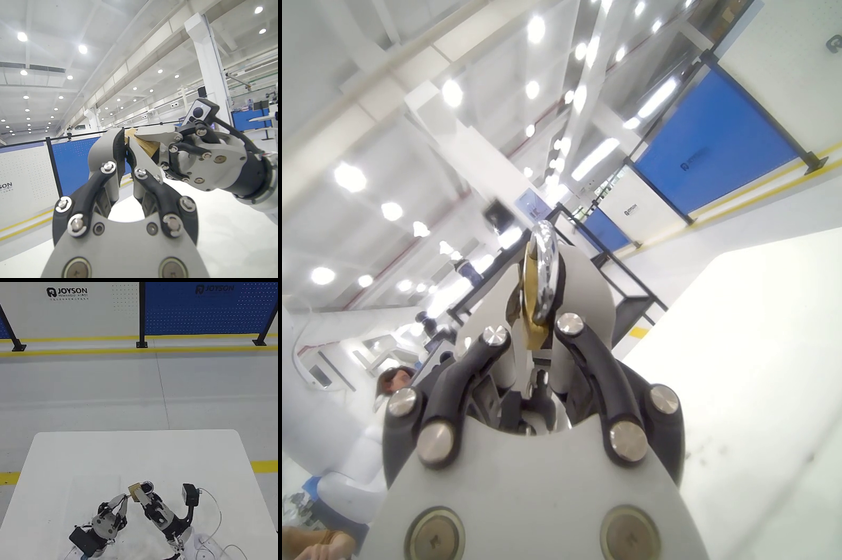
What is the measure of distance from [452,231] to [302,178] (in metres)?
3.404

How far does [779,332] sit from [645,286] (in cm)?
92.0

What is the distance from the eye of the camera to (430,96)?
2.481 meters

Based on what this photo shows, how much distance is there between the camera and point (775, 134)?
6.197 ft

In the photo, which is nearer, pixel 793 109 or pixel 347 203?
pixel 793 109

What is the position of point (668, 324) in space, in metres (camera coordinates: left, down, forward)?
(-0.238, 0.100, 0.597)

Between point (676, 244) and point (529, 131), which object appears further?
point (529, 131)

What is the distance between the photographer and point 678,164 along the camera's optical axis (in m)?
2.659

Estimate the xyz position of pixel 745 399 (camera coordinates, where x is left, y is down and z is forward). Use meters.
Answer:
(-0.223, 0.147, 0.323)

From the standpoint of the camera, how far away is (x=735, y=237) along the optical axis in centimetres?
208.3

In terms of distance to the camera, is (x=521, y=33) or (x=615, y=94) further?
(x=615, y=94)

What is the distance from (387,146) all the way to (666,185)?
145.75 inches

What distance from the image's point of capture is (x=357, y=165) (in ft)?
10.158

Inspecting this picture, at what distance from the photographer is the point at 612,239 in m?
4.447

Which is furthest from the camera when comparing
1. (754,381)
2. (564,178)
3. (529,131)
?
(564,178)

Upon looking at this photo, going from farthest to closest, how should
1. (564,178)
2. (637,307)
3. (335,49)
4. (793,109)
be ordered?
(564,178), (335,49), (793,109), (637,307)

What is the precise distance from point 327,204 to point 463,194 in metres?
2.572

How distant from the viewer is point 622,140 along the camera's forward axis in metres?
5.618

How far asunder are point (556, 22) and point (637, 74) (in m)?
2.738

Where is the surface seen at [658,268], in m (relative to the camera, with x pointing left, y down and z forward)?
(-1.086, -0.135, 2.986)

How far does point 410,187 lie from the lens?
409.1 cm

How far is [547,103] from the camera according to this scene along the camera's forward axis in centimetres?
479.8

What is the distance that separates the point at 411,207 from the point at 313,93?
7.606 ft
